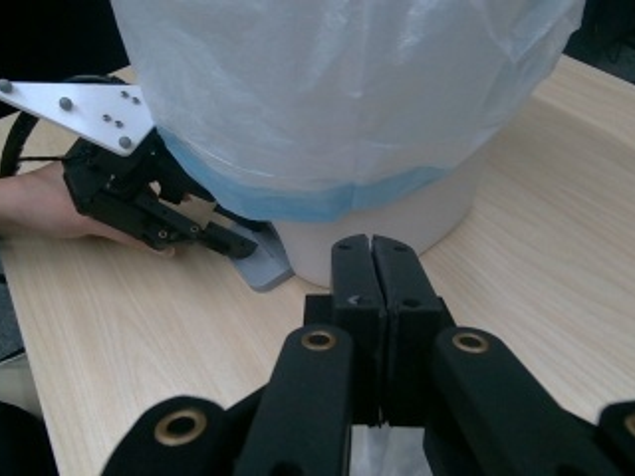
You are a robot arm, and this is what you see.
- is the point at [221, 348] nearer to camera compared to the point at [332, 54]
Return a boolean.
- False
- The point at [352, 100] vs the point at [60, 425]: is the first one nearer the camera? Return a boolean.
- True
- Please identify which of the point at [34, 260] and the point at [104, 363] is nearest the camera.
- The point at [104, 363].
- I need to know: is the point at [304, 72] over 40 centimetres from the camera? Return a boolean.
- False
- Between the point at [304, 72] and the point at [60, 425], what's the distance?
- 27.8 centimetres.
